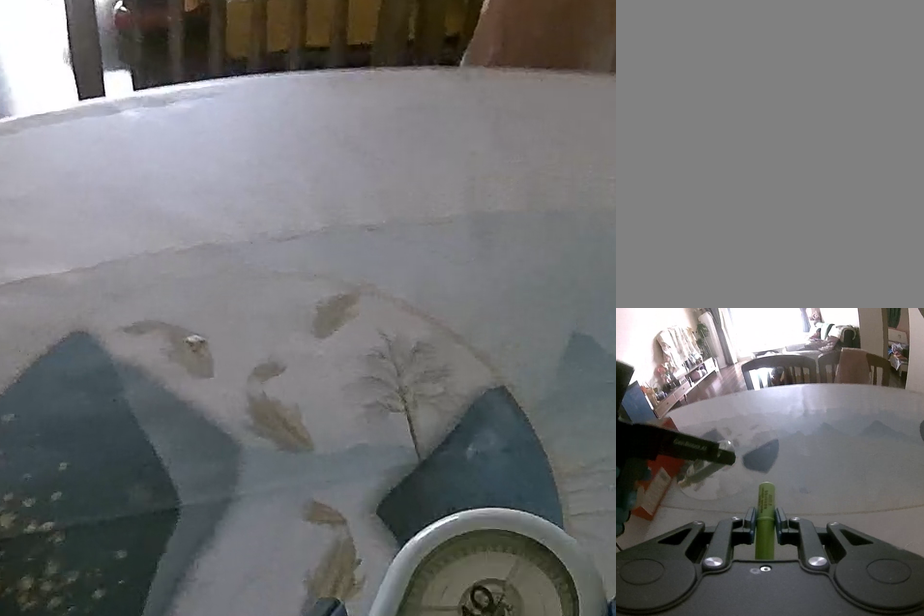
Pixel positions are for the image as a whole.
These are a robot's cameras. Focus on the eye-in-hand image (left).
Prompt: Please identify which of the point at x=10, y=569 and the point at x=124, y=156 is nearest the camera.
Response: That would be the point at x=10, y=569.

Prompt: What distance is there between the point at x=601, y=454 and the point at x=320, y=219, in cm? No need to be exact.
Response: I get 19 cm.

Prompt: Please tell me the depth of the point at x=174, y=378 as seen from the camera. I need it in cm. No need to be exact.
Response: About 31 cm.

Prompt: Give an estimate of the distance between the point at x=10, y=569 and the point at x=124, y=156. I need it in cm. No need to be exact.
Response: Just about 26 cm.

